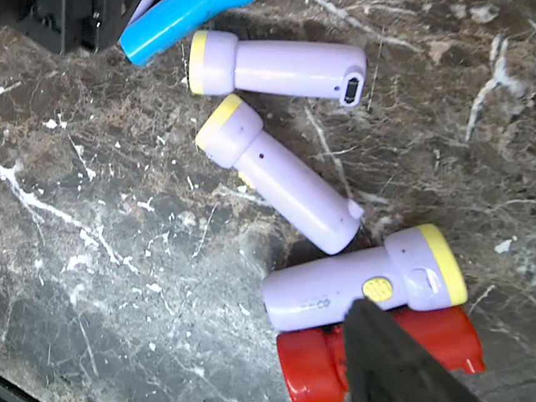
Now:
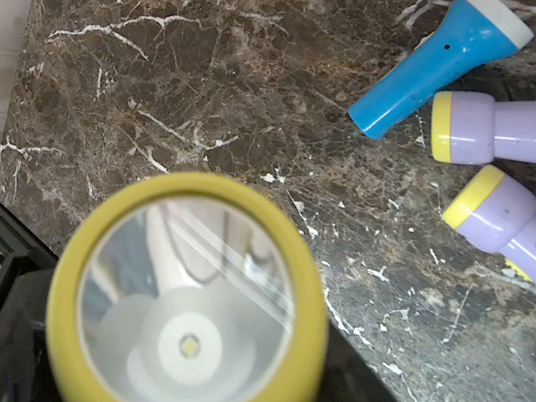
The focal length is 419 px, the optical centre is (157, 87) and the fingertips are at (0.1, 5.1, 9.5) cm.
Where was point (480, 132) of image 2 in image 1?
[225, 64]
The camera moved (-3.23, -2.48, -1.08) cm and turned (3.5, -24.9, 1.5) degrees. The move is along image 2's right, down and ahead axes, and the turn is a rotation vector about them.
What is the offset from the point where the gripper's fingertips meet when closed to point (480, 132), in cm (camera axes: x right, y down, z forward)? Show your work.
Same point in image 1: (225, 64)
Lens distortion: small, but non-square pixels can throw off triangulation
Estimated depth ≈ 26.1 cm
Right of the camera ≈ 20.1 cm
Down from the camera ≈ 2.6 cm
From the fingertips = (right, down, depth) - fingertips = (20.1, 2.6, 26.1) - (0.1, 5.1, 9.5) = (20.0, -2.5, 16.6) cm
Would closing now pinch that exact spot? no
